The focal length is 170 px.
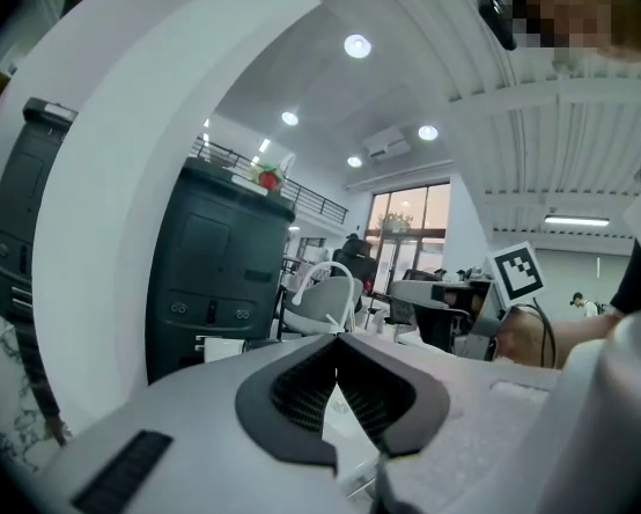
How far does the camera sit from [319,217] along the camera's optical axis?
6.728 meters

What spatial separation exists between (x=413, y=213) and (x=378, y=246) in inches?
68.97

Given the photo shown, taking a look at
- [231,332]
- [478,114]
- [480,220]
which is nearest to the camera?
[231,332]

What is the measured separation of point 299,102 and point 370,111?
6.577 ft

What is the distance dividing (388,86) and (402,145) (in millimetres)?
1926

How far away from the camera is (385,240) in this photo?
20.078 ft

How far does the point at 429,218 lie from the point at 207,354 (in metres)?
5.979

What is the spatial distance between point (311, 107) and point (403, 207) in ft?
14.579

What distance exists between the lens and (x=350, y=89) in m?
3.185

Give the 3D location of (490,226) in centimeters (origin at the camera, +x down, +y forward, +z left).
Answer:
(-63.0, 283.8, -376.6)

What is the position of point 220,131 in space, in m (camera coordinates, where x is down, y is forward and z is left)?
(-3.844, 4.362, 3.236)

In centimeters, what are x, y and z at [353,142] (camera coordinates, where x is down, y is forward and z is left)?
(-374.1, 497.2, -102.8)

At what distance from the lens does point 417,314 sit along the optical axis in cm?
20.8

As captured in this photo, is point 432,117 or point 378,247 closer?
point 432,117

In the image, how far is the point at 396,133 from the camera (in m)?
4.081

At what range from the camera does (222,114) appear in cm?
417.7

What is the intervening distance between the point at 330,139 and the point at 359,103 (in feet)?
5.350

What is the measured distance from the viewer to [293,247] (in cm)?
641.4

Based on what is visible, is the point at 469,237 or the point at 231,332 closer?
the point at 231,332

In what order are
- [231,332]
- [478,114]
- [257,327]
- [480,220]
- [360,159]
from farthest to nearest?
1. [360,159]
2. [480,220]
3. [478,114]
4. [257,327]
5. [231,332]

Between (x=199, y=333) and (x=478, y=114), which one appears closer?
(x=199, y=333)

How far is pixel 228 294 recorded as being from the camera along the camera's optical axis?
61.4 centimetres

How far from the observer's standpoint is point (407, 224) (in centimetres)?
545.4
